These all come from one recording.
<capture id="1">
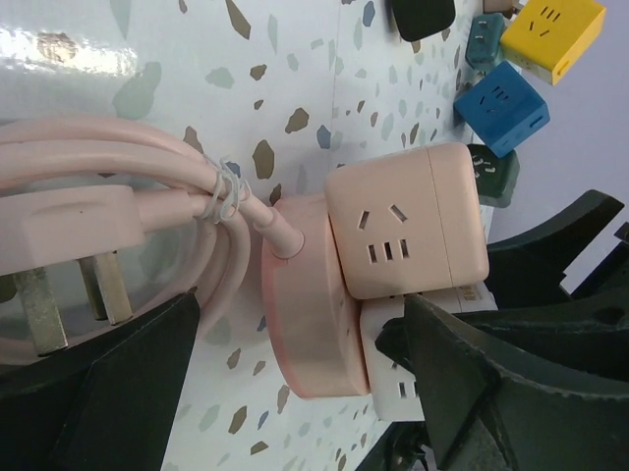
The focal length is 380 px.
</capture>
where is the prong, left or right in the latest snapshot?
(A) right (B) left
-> (B)
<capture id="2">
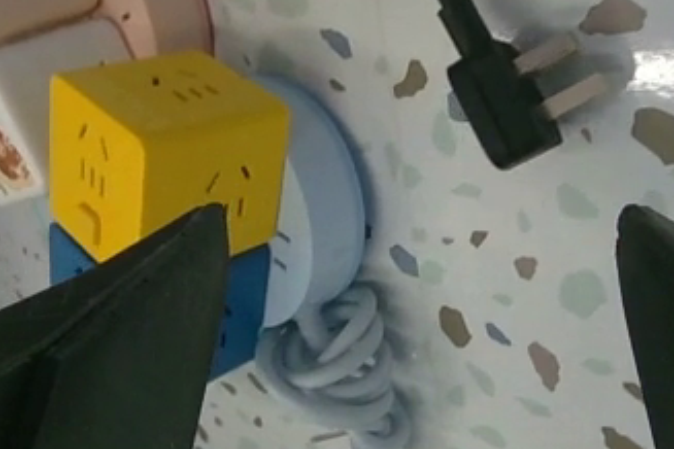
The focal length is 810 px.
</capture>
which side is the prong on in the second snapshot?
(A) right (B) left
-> (A)
